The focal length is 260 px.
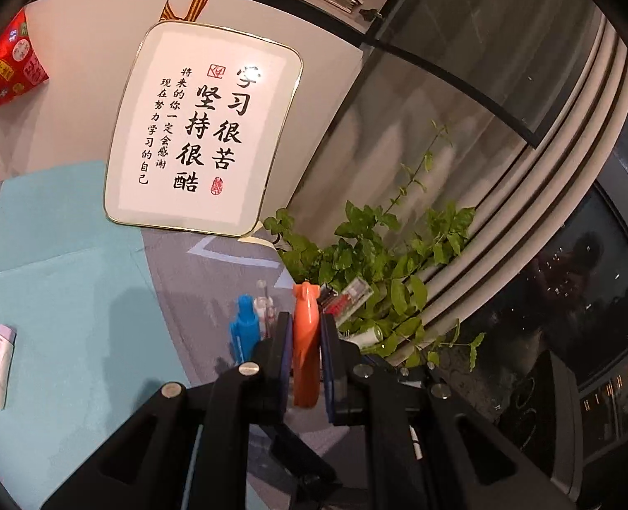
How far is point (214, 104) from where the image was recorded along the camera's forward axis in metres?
0.22

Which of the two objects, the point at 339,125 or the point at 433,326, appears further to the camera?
the point at 339,125

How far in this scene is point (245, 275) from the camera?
27.2 cm

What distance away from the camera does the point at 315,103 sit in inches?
24.25

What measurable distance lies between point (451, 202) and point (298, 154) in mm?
471

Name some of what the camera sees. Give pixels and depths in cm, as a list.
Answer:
- orange pen [306, 347]: 10.6 cm
- blue pen [244, 330]: 10.1 cm

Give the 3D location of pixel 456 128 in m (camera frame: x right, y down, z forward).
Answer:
(0.345, -0.307, 0.489)

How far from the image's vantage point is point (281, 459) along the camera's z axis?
91 mm

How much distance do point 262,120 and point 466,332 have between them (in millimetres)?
1327

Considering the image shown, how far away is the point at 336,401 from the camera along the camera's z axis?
6.7 centimetres

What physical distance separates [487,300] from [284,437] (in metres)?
0.59

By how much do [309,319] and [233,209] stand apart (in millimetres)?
211

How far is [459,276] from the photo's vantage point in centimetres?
55.4

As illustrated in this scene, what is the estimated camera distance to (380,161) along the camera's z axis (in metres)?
0.67

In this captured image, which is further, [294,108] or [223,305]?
[294,108]

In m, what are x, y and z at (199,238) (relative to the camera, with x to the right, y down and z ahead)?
(-0.133, -0.019, 0.274)

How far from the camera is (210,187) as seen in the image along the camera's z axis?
0.26 metres

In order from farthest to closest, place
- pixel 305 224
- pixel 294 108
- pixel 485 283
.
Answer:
pixel 305 224
pixel 294 108
pixel 485 283
